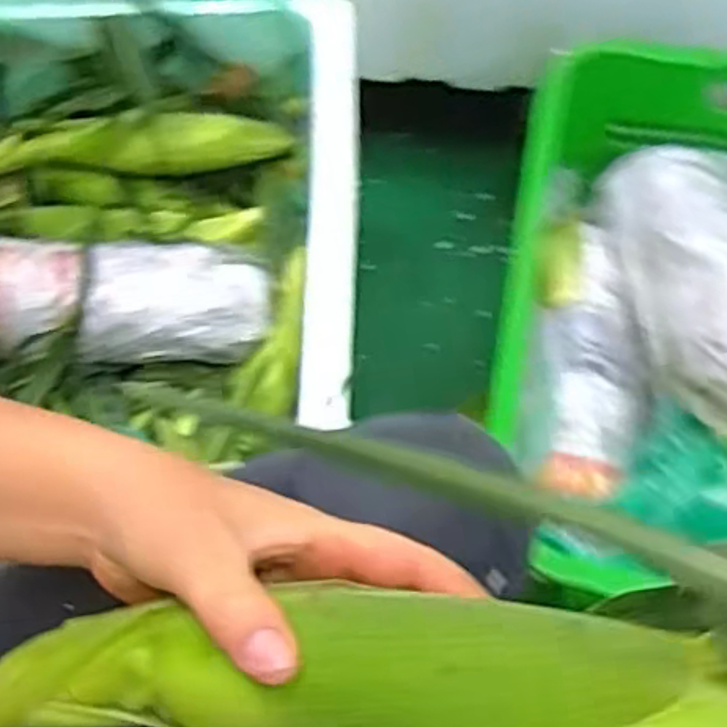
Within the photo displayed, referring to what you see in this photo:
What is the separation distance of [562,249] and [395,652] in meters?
0.674

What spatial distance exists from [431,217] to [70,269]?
56.4 centimetres

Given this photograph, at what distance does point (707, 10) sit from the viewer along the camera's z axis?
1.142 meters

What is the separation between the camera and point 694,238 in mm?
829

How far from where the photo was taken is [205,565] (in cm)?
29.4

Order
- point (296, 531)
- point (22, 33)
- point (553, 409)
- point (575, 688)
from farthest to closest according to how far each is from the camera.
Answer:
point (22, 33) > point (553, 409) > point (296, 531) > point (575, 688)

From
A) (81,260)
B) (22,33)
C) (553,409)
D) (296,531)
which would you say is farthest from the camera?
(22,33)

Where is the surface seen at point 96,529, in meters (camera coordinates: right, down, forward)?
(-0.102, 0.063, 0.339)

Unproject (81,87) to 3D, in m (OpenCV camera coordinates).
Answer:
(-0.304, -0.293, 1.000)

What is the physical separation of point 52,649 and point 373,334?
33.80 inches

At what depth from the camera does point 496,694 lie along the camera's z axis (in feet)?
0.830

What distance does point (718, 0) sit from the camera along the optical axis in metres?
1.130

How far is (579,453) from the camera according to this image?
808mm

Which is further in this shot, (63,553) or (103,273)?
(103,273)

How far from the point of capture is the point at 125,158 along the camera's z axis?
1014 millimetres

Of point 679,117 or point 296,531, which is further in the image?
point 679,117

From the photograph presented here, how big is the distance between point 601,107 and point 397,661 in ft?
2.762

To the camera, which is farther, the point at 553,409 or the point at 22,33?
the point at 22,33

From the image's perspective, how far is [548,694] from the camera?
0.811 ft

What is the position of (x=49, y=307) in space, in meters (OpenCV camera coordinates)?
(-0.300, -0.052, 0.867)

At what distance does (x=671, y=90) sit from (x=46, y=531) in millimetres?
839

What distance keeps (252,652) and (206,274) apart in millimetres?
663

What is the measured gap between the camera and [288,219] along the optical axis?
925 millimetres
